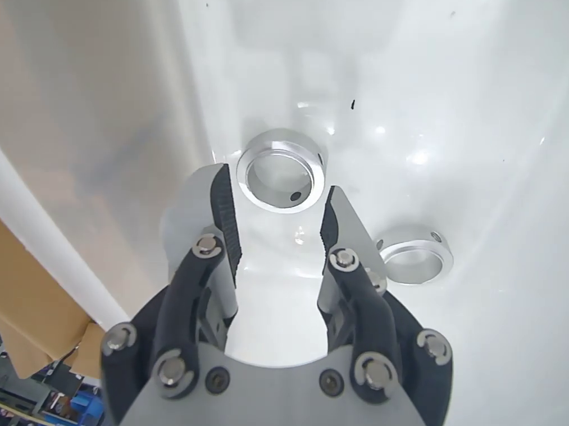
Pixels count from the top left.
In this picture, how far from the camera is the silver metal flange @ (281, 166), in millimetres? ~158 millimetres
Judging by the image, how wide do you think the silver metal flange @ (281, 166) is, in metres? ~0.048 metres
